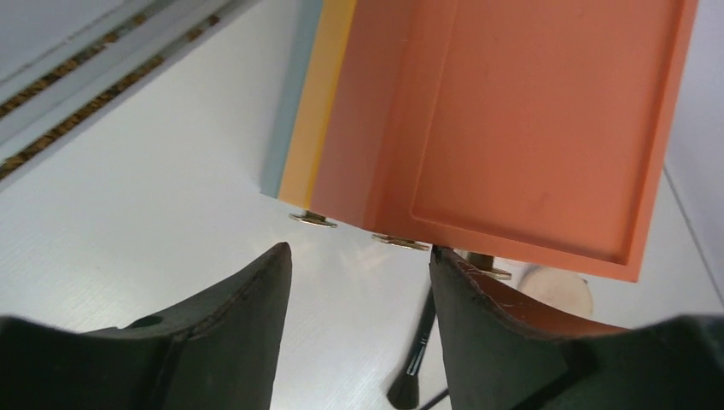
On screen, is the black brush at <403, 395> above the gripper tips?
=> no
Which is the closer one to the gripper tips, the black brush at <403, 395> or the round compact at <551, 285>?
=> the black brush
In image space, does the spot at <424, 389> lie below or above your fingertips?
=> below
